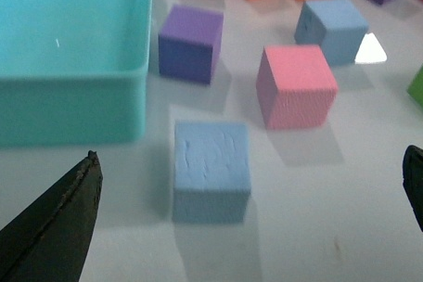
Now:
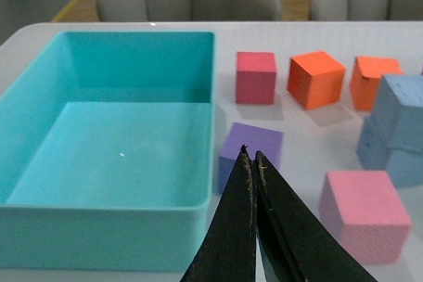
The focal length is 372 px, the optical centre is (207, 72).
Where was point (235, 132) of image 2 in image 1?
[175, 13]
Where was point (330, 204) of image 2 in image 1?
[266, 76]
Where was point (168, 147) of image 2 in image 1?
[106, 33]
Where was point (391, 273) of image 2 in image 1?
[318, 135]
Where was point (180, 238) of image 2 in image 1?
[119, 107]
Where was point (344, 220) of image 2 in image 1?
[278, 86]
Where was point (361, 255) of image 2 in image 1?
[292, 120]
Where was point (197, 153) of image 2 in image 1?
[137, 39]
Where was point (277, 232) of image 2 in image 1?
on the gripper
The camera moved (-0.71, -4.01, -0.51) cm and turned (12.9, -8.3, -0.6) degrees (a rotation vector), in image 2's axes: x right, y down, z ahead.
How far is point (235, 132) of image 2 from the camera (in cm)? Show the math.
Same point in image 1: (175, 13)
Lens distortion: small
Without the rotation = (175, 13) rotated by (-12.9, 8.3, 0.6) degrees = (229, 97)
Parallax in y = 97 - 132 = -35 px
Pixels from centre = 97 - 72 = 25 px
Depth = (focal length * move down - pixels from centre * move ahead) / parallax = (372 * (-4.01) - 25 * (-0.51)) / (-35) = (-1491.72 - (-12.75)) / (-35) = -1478.97 / (-35) = 42.3 cm
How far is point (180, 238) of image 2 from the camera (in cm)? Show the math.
Same point in image 1: (119, 107)
Lens distortion: small
Without the rotation = (119, 107) rotated by (-12.9, 8.3, 0.6) degrees = (171, 192)
Parallax in y = 192 - 238 = -46 px
Pixels from centre = 192 - 72 = 120 px
Depth = (focal length * move down - pixels from centre * move ahead) / parallax = (372 * (-4.01) - 120 * (-0.51)) / (-46) = (-1491.72 - (-61.2)) / (-46) = -1430.52 / (-46) = 31.1 cm
